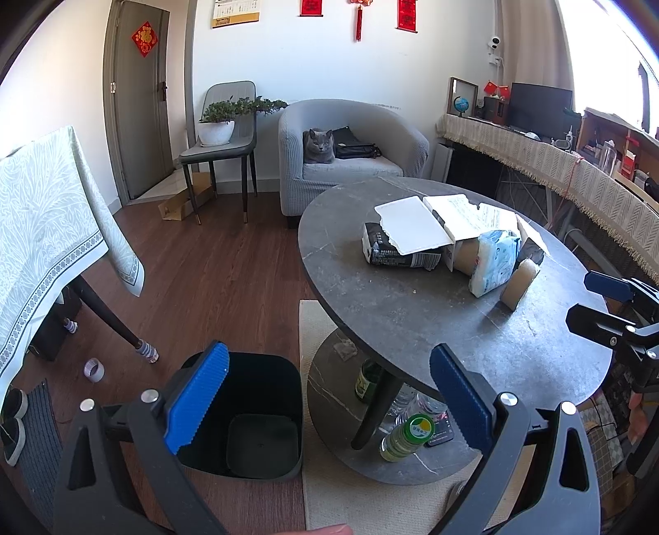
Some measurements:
Please compute the straight-line distance between point 306,72 and point 524,164. [cm]
135.3 centimetres

distance camera point 306,72
[cm]
123.0 centimetres

Given point 155,208 and point 524,164, return the one farther from the camera.
point 155,208

